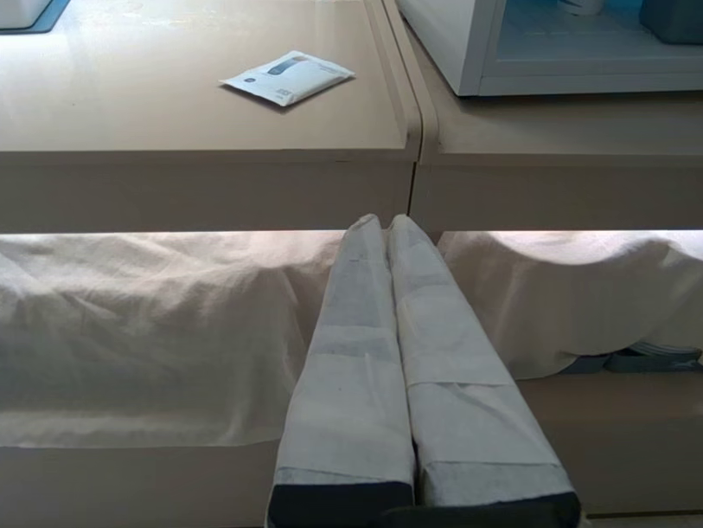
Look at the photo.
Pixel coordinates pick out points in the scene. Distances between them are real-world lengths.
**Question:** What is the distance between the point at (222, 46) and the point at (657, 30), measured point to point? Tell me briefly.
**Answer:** The distance is about 51.0cm.

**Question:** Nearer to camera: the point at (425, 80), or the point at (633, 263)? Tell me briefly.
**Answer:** Going with the point at (425, 80).

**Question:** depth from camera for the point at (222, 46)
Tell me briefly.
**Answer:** Its depth is about 71.5cm.

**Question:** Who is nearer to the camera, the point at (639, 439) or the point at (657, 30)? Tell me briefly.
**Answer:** The point at (657, 30) is nearer the lens.

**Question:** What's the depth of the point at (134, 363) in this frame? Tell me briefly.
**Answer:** I'd estimate 84.7cm.

